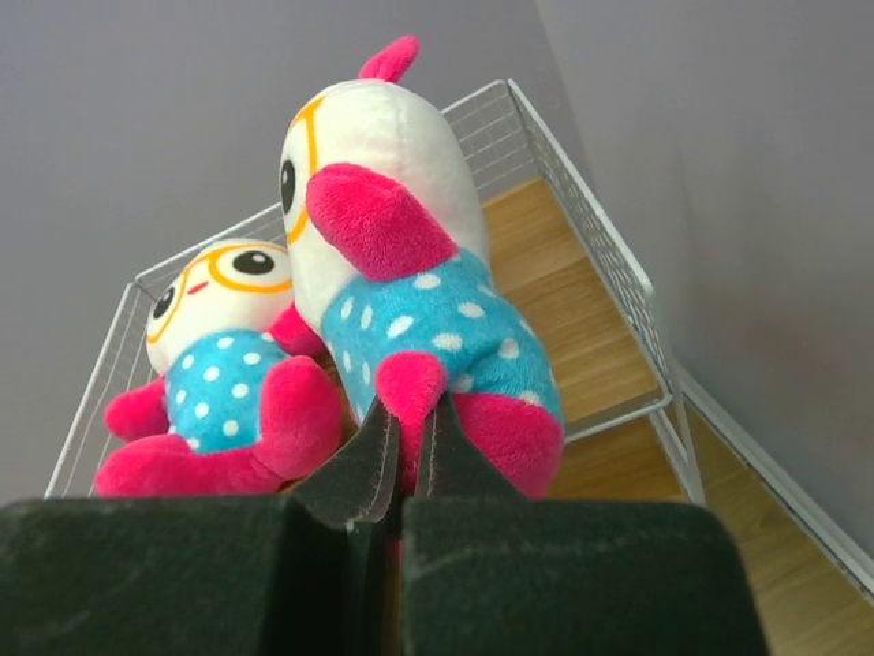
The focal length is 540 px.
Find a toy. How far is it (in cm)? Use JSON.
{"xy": [411, 317], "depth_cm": 14.6}
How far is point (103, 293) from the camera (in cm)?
52.3
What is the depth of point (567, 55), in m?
0.494
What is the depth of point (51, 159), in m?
0.451
